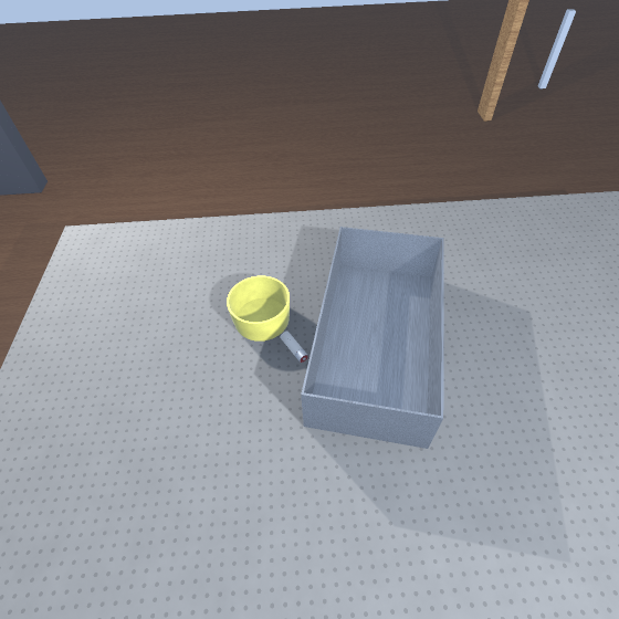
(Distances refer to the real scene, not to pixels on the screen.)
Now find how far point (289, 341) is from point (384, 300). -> Approximately 23.2cm.
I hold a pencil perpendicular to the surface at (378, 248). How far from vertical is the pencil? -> Approximately 90°.
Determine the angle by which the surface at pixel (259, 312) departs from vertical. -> Approximately 90°.
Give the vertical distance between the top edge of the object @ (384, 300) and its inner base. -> Approximately 11.5cm.
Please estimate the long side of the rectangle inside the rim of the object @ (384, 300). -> Approximately 39.2cm.
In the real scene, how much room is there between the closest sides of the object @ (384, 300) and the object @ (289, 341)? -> Approximately 1.9cm.
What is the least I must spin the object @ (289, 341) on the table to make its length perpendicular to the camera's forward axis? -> Approximately 55°.
